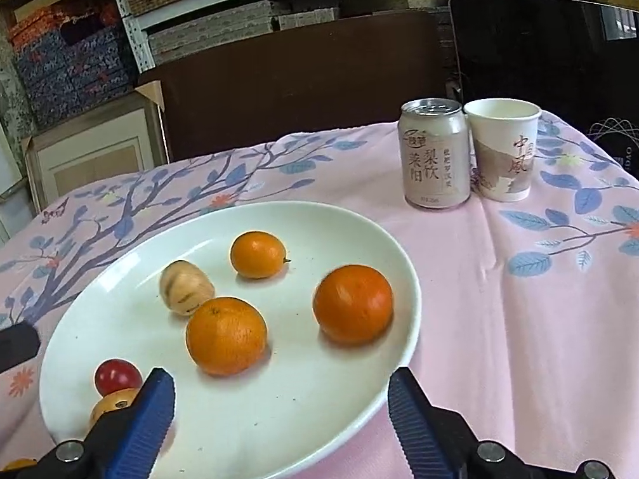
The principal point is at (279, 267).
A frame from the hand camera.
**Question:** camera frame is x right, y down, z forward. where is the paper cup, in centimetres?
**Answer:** 18.3, -12.3, 27.0

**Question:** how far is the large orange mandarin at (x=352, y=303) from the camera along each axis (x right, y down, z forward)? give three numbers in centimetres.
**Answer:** 3.7, 1.6, 20.7

